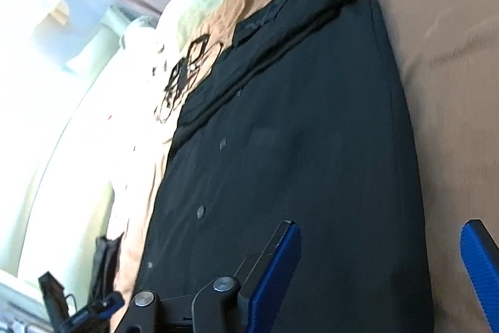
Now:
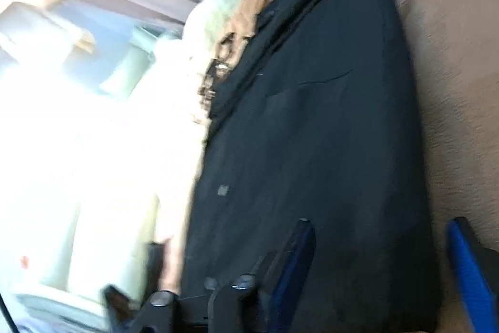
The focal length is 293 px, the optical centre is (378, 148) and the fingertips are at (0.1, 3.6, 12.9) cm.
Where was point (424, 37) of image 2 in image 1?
[426, 113]
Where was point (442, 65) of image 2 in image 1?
[443, 145]
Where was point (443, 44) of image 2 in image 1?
[445, 126]
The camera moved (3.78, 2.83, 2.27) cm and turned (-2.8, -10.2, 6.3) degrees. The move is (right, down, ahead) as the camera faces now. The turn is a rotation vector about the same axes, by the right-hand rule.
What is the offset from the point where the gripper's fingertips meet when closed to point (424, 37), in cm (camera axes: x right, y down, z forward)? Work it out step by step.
Same point in image 1: (426, 113)
Lens distortion: small
Without the rotation = (426, 113) rotated by (2.8, 10.2, -6.3) degrees = (477, 88)
Disparity in x = 477 - 424 = 53 px
Pixels from centre = 477 - 378 = 99 px
Depth = (focal length * move right - pixels from centre * move ahead) / disparity = (293 * 3.78 - 99 * 2.27) / 53 = (1107.54 - 224.73) / 53 = 882.81 / 53 = 16.7 cm
Right of the camera: about 2.8 cm
Down from the camera: about -6.8 cm
From the fingertips = (right, down, depth) - fingertips = (2.8, -6.8, 16.7) - (0.1, 3.6, 12.9) = (2.7, -10.4, 3.8) cm
Between the fingers? no
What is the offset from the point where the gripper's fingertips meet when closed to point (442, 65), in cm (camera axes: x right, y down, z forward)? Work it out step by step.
Same point in image 1: (443, 145)
Lens distortion: small
Without the rotation = (443, 145) rotated by (2.8, 10.2, -6.3) degrees = (499, 120)
Disparity in x = 499 - 442 = 57 px
Pixels from centre = 499 - 378 = 121 px
Depth = (focal length * move right - pixels from centre * move ahead) / disparity = (293 * 3.78 - 121 * 2.27) / 57 = (1107.54 - 274.67) / 57 = 832.87 / 57 = 14.6 cm
Right of the camera: about 3.3 cm
Down from the camera: about -4.4 cm
From the fingertips = (right, down, depth) - fingertips = (3.3, -4.4, 14.6) - (0.1, 3.6, 12.9) = (3.2, -8.0, 1.7) cm
Between the fingers? no
